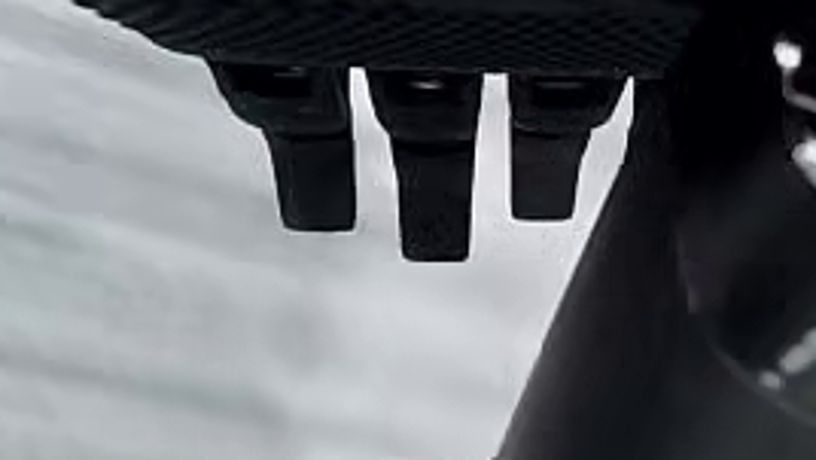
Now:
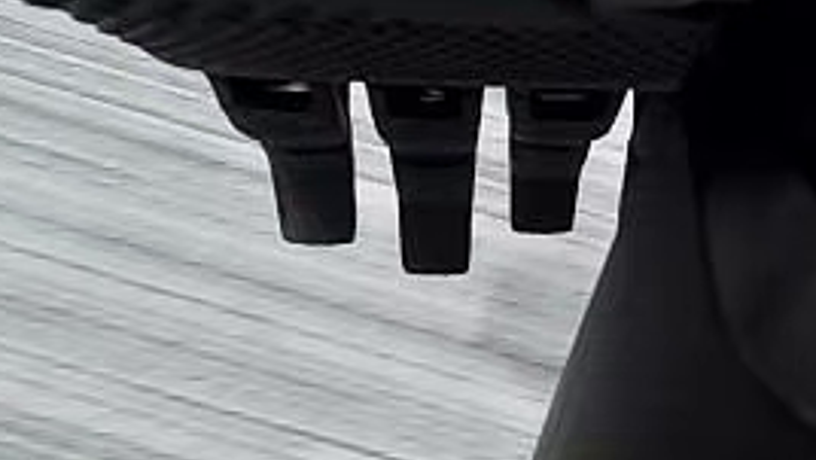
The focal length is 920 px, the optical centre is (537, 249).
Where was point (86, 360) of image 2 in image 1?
out of view
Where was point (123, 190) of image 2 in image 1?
out of view
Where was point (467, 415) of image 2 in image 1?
out of view
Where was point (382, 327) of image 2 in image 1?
[146, 389]
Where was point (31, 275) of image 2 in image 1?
out of view
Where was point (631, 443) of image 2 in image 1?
on the gripper
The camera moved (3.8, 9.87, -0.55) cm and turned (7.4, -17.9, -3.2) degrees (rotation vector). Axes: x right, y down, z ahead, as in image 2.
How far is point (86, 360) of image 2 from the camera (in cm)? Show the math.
In image 1: out of view, so can't triangulate
Depth: about 57.1 cm
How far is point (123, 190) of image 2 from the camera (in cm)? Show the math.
In image 1: out of view, so can't triangulate
Depth: about 59.8 cm
